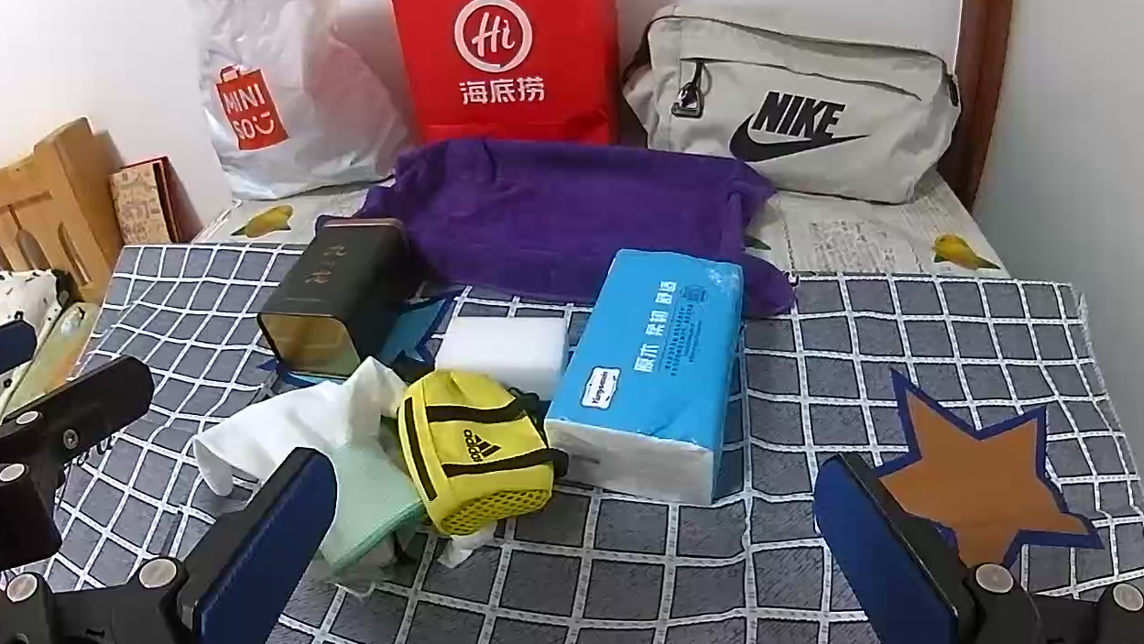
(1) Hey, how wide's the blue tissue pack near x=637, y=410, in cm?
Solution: 8.9 cm
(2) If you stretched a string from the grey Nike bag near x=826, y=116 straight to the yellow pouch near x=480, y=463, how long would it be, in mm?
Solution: 459 mm
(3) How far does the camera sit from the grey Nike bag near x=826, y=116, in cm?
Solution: 50.4 cm
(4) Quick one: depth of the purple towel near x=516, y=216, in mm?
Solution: 533 mm
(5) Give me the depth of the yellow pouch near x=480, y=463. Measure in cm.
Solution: 27.0 cm
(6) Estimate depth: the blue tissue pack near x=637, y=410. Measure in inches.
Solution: 10.8 in
